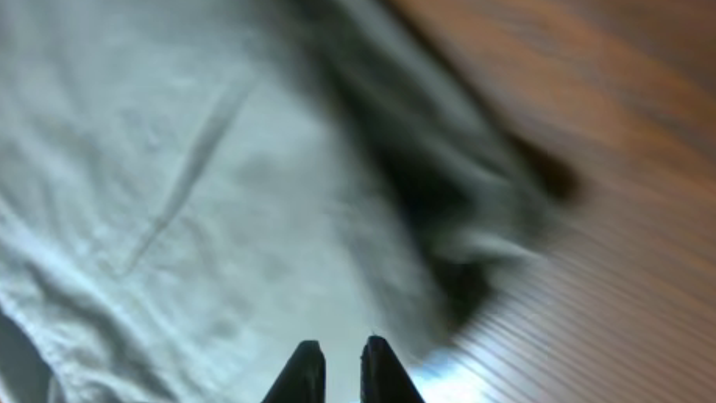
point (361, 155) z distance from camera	192 mm
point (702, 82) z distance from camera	146 mm
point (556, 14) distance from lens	159 mm
